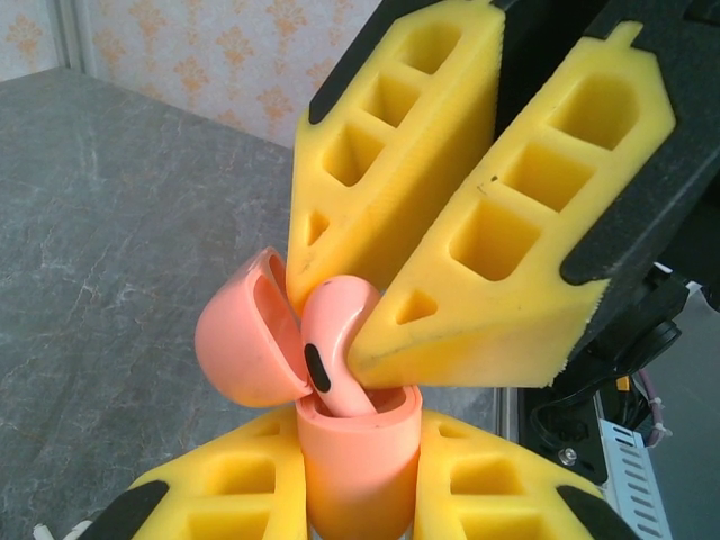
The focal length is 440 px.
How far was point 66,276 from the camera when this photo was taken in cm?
37.5

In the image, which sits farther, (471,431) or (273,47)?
(273,47)

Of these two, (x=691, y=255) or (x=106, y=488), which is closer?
(x=691, y=255)

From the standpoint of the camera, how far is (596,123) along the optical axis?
68 mm

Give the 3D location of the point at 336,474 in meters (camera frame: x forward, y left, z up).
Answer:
(0.067, 0.003, -0.031)

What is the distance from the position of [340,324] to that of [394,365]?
0.011m

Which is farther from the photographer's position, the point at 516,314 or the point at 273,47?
the point at 273,47

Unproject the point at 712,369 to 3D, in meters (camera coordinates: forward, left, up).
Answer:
(0.497, -0.406, -0.112)

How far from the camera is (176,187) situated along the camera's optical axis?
0.507m

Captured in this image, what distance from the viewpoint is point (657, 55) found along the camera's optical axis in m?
0.062

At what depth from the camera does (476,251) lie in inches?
2.97

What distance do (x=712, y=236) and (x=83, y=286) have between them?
0.413 metres

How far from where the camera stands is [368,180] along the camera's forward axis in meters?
0.076

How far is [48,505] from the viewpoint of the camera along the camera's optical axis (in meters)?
0.250

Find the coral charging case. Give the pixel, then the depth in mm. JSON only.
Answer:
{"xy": [357, 478], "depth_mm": 67}

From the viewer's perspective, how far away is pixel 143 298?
37.6cm

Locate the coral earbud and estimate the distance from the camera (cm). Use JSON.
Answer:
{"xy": [338, 321], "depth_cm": 7.0}

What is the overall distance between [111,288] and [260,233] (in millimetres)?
159
